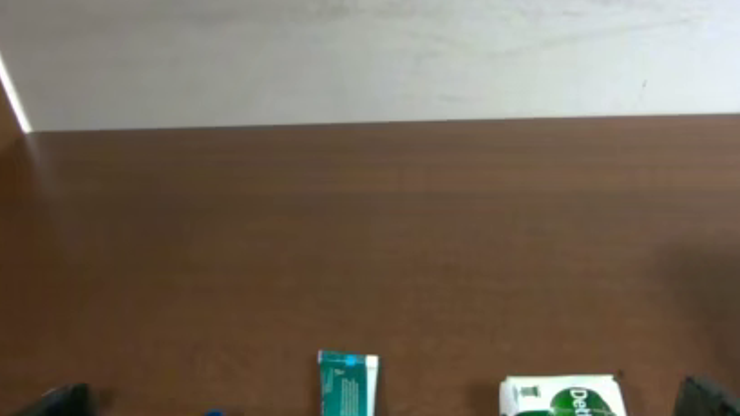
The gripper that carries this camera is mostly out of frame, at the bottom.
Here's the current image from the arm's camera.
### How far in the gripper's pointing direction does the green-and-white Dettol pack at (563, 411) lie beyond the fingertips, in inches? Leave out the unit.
5

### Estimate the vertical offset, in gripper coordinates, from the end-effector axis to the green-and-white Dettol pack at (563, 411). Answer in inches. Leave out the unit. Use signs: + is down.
5

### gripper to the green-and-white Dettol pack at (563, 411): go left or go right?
right

